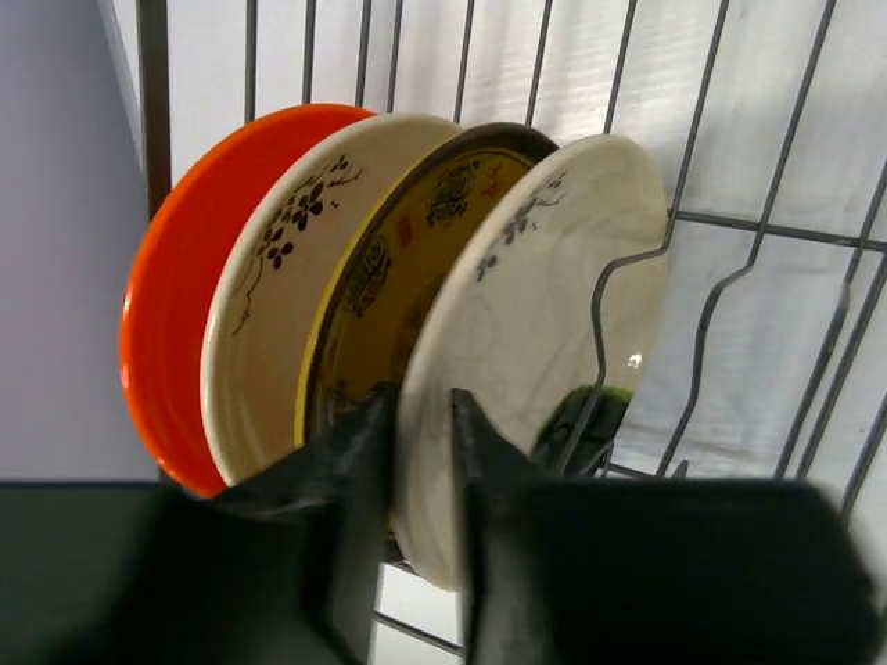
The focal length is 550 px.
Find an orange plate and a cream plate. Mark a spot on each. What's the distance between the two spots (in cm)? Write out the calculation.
Orange plate: at (196, 227), depth ≈ 15.0 cm
Cream plate: at (291, 245), depth ≈ 15.7 cm
Offset across the image ≈ 2.5 cm
Depth offset = 15.7 - 15.0 = 0.7 cm
Distance = sqrt(offset across the image^2 + depth offset^2) = sqrt(2.5^2 + 0.7^2) = 2.6 cm
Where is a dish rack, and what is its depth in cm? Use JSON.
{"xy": [854, 305], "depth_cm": 20.3}
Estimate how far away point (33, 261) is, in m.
0.291
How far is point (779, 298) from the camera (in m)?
0.212
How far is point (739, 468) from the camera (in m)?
0.233
